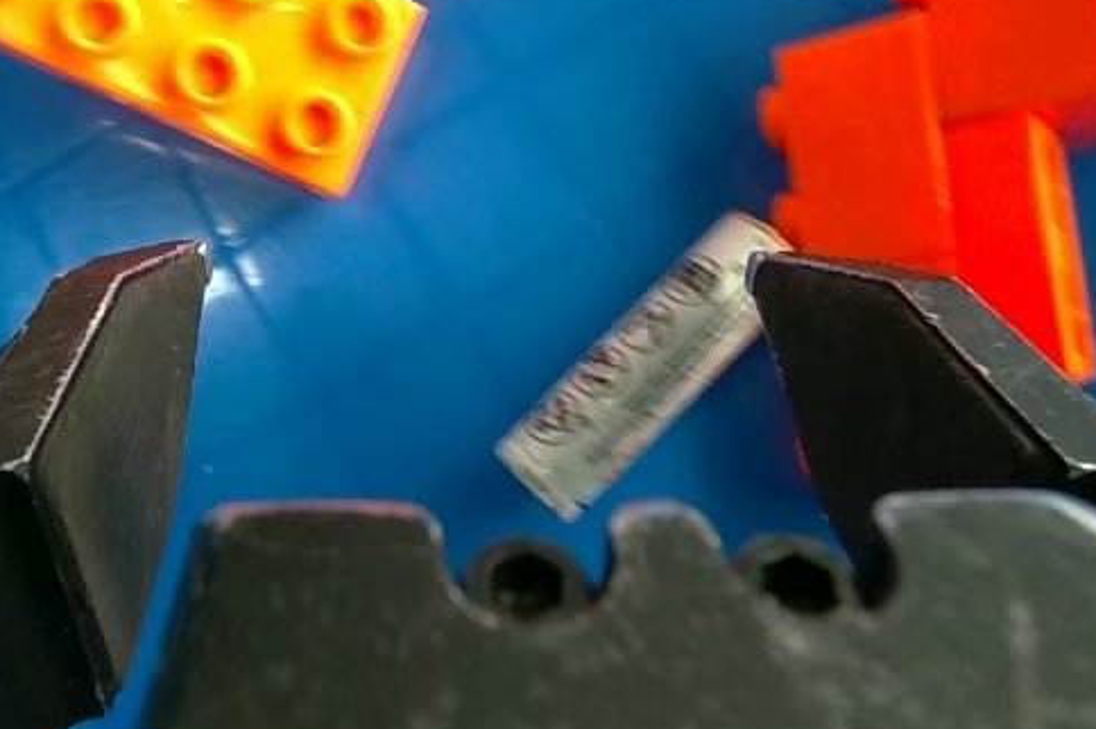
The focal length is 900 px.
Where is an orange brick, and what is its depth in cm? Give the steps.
Position in the image: (963, 157)
Opposite edges: (956, 262), (1079, 242)
Span in pixels = sqrt((1079 - 956)**2 + (262 - 242)**2) = 125 px
True span ~ 1.5 cm
Depth = focal length * true span / span in pixels = 900 * 1.5 / 125 = 10.8 cm
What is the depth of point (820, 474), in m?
0.09
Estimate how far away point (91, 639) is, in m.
0.07
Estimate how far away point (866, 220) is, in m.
0.12
